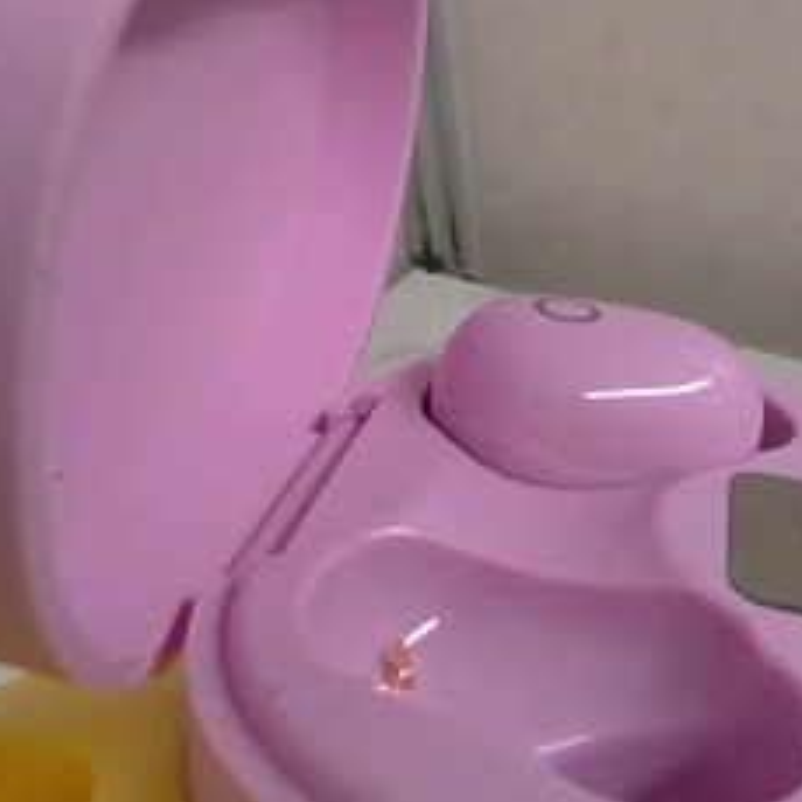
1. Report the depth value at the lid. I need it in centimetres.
7.0
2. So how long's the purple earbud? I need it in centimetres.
2.1
